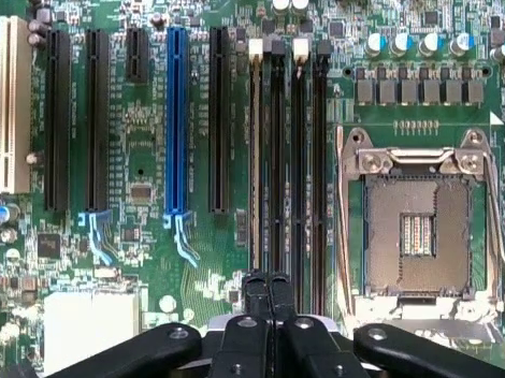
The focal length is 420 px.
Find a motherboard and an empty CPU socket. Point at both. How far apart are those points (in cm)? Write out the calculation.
Motherboard: pixel (147, 156), depth ≈ 21.2 cm
Empty CPU socket: pixel (418, 229), depth ≈ 20.1 cm
Offset across the image ≈ 13.6 cm
Depth offset = 21.2 - 20.1 = 1.1 cm
Straight-line distance = √(offset across the image² + depth offset²) = √(13.6² + 1.1²) = 13.6 cm
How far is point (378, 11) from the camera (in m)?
0.21
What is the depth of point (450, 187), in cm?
20.0
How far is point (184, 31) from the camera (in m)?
0.20
